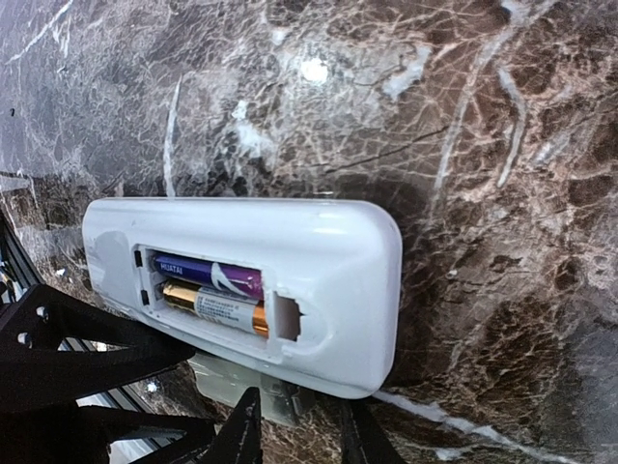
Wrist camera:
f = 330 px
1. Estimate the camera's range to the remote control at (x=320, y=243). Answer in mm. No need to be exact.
68
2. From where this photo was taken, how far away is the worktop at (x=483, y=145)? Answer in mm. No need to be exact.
63
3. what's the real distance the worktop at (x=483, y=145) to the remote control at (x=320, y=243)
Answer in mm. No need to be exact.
42
